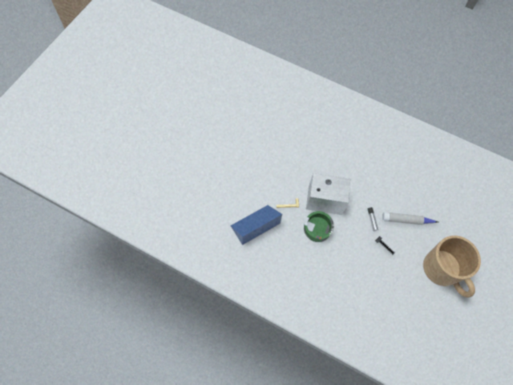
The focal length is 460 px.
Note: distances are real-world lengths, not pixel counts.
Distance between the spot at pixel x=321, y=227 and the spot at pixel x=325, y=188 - 7.5 centimetres
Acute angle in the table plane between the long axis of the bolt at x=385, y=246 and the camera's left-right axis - 47 deg
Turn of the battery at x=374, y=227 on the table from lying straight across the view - 82 deg
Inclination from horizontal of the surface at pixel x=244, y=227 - 48 deg
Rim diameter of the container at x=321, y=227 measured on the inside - 4.3 centimetres
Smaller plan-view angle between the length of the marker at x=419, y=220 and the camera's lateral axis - 5 deg
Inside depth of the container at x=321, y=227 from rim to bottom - 1.7 centimetres
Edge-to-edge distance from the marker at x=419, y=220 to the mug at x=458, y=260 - 4.7 centimetres
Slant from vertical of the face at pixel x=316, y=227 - 90 deg
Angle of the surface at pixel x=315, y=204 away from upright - 0 deg
